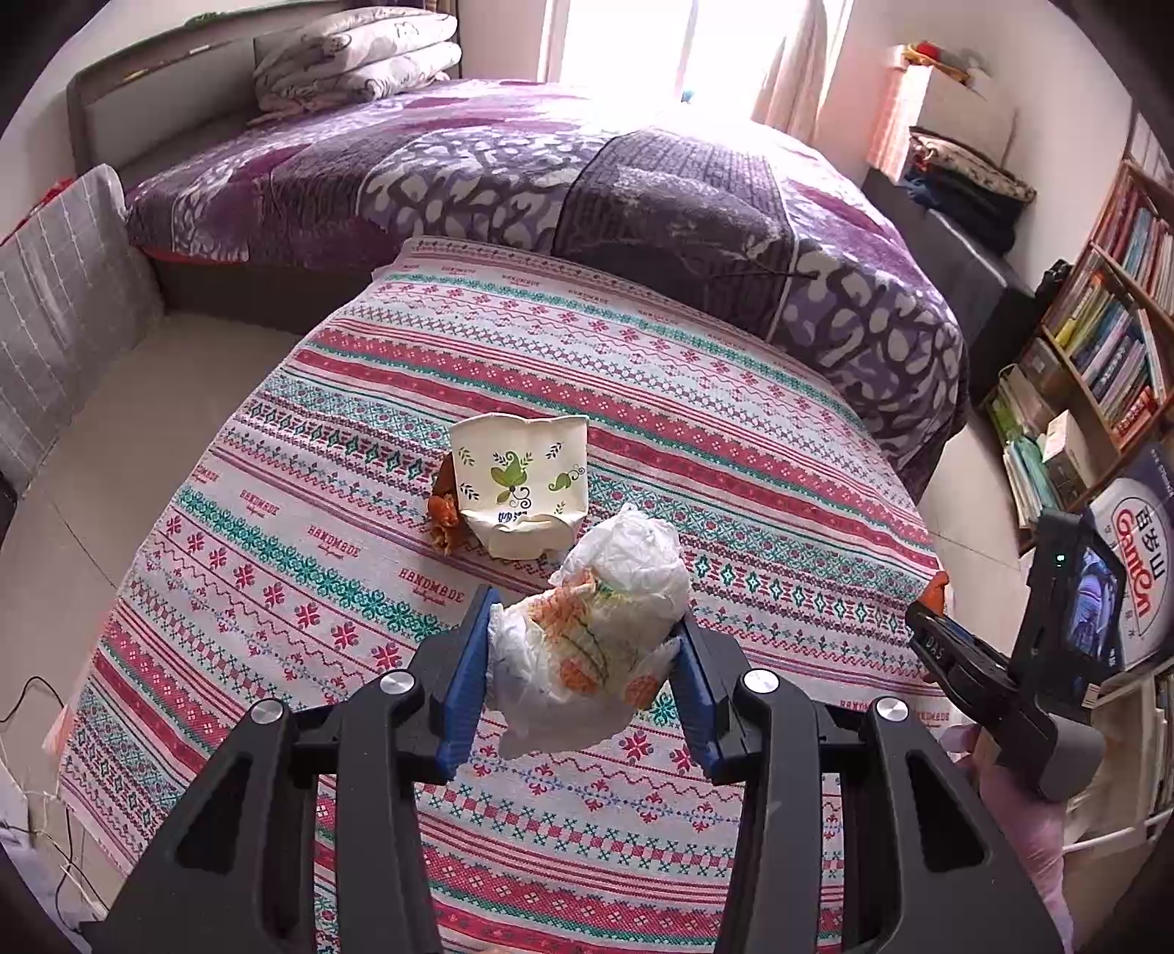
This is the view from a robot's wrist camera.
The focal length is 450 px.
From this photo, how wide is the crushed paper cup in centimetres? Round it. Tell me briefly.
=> In reality, the crushed paper cup is 8 centimetres wide.
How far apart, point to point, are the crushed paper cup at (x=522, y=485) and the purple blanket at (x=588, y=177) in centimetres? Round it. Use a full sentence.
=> From the crushed paper cup to the purple blanket it is 40 centimetres.
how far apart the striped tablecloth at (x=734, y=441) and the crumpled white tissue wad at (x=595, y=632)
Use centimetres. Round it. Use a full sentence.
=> The striped tablecloth and the crumpled white tissue wad are 27 centimetres apart.
